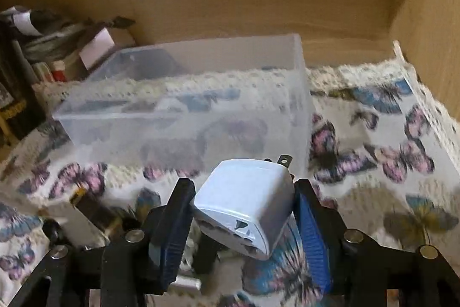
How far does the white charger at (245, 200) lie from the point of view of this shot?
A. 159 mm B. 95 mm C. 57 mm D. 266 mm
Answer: B
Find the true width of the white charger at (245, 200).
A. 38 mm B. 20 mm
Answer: A
